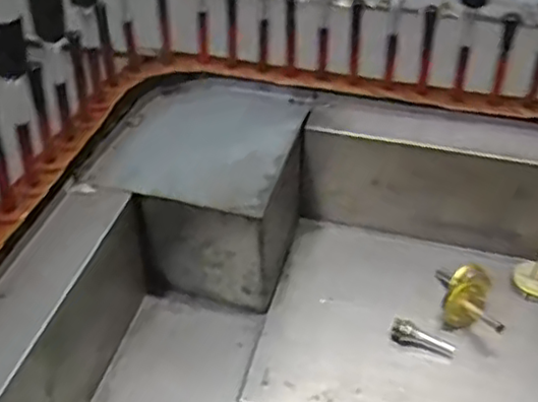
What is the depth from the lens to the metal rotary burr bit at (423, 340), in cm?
91.8
